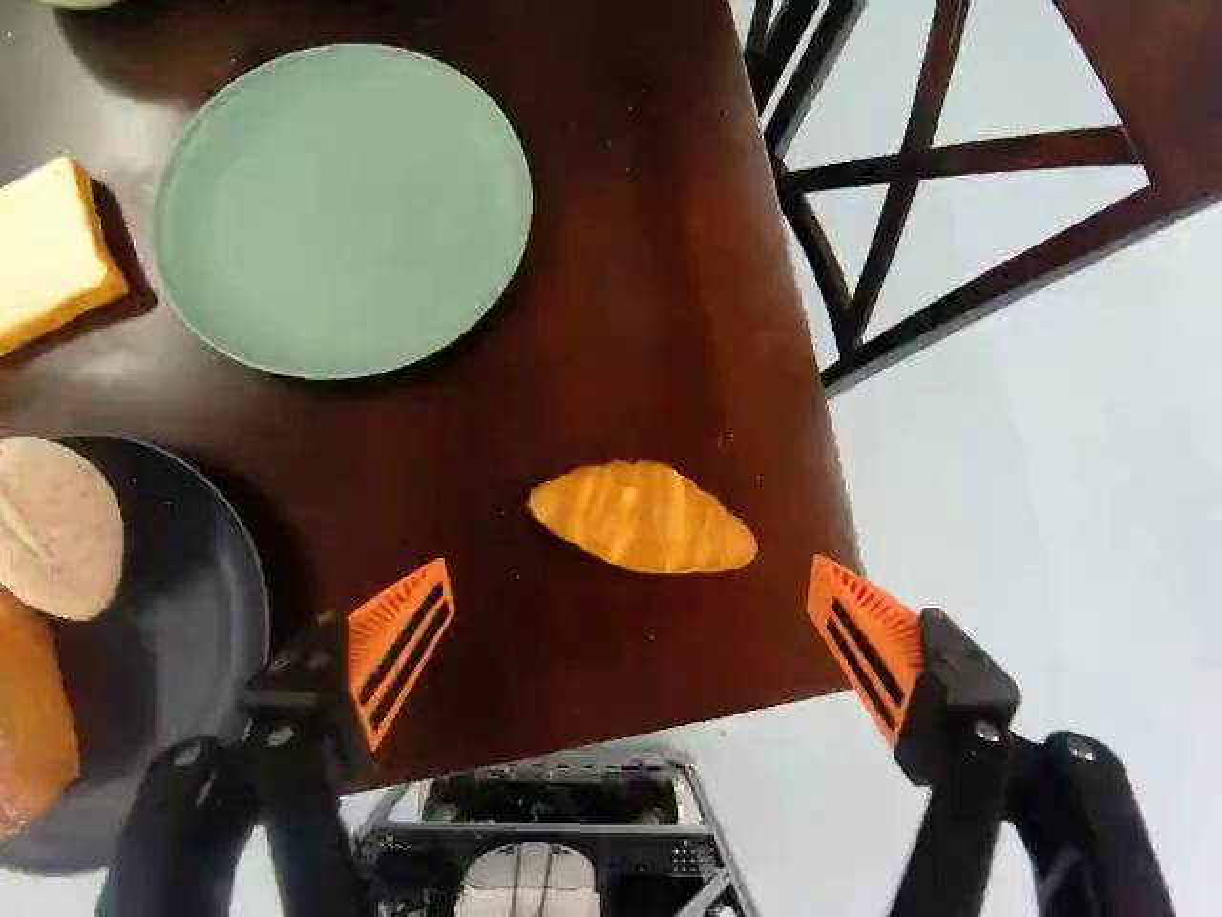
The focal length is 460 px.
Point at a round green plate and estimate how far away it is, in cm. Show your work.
Location: (346, 211)
Opposite edges: (153, 212), (531, 212)
Size in the image = 531 - 153 = 378 px
Physical size ≈ 25.9 cm
Distance = focal length * physical size / size in the image = 460 * 25.9 / 378 = 31.5 cm
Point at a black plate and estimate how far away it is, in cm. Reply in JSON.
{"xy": [165, 610], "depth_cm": 27.3}
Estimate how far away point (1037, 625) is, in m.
1.085
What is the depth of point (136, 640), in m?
0.269
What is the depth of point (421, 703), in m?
0.280
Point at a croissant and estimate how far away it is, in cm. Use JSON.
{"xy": [644, 520], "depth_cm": 26.1}
